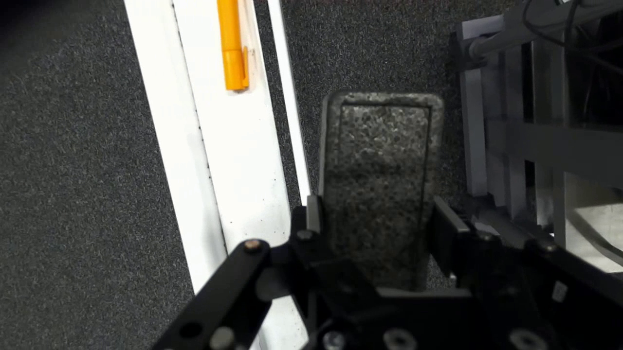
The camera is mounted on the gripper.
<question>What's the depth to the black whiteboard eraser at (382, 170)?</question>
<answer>The black whiteboard eraser at (382, 170) sits 15.0 centimetres from the camera.</answer>
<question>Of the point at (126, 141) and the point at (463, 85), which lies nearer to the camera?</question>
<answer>Of the point at (126, 141) and the point at (463, 85), the one in front from the camera's view is the point at (463, 85).</answer>
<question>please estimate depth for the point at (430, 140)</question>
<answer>The z-distance from the camera to the point at (430, 140) is 14.8 centimetres.</answer>
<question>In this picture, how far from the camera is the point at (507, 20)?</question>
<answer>The range from the camera to the point at (507, 20) is 81.3 centimetres.</answer>
